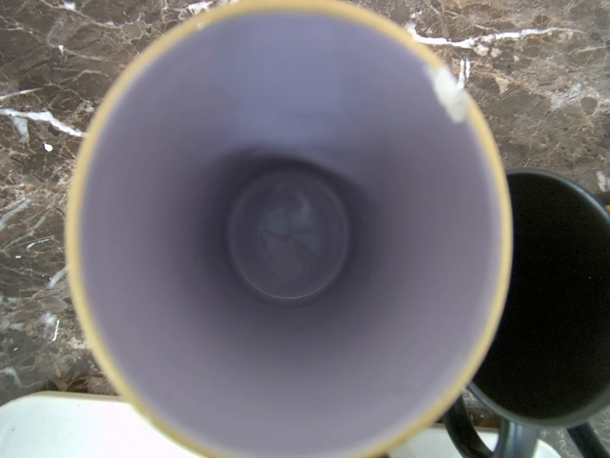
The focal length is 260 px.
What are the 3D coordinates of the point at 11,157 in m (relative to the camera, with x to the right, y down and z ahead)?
(-0.206, -0.047, 0.175)

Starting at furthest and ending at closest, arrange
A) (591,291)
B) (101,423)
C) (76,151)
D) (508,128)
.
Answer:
(508,128) > (76,151) > (101,423) > (591,291)

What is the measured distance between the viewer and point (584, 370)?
105 millimetres

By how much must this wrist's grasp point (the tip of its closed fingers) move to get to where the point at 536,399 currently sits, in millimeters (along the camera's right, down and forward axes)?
(93, 12, 7)

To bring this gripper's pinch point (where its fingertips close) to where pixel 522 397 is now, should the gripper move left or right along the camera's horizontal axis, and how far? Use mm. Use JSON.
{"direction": "right", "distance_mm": 88}

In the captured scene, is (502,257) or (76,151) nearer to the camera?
(502,257)

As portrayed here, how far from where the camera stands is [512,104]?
8.92 inches

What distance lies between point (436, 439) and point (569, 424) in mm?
116

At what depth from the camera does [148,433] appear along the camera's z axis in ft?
0.534

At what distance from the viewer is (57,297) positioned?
0.552ft

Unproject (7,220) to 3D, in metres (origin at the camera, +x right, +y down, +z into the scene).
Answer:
(-0.203, -0.005, 0.170)

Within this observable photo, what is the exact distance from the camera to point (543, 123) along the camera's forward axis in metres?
0.228

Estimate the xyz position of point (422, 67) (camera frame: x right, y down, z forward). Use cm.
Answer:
(2.5, -3.2, 5.5)

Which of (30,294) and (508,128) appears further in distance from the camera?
(508,128)

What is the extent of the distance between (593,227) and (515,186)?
35mm

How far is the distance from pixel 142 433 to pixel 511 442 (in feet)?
0.654

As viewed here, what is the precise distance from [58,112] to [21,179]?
0.168ft

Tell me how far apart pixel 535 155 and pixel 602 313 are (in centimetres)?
16.7

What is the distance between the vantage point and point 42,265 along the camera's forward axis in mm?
170

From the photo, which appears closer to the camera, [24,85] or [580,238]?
[580,238]

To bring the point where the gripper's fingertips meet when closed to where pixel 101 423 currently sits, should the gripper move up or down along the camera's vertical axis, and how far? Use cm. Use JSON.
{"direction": "down", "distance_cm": 6.5}

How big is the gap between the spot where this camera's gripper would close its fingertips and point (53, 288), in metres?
0.182

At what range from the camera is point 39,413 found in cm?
15.7

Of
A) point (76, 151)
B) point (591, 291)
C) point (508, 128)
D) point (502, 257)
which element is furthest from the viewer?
point (508, 128)

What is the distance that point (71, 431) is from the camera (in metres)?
0.157

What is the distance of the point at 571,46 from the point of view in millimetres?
241
